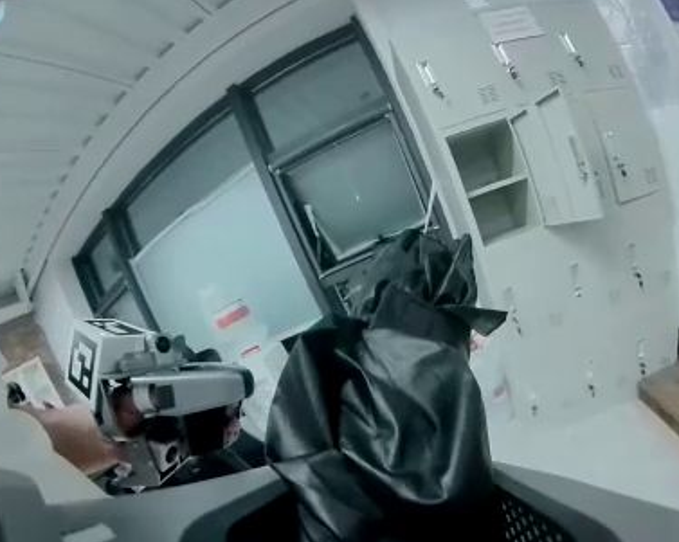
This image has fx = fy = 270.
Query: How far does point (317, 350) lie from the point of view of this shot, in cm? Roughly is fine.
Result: 10 cm
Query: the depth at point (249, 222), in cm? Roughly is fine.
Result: 201 cm
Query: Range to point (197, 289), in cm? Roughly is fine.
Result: 223 cm
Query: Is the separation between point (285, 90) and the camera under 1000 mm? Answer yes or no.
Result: no
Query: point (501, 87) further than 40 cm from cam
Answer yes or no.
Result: yes
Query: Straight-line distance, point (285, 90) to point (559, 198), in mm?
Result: 1944 mm
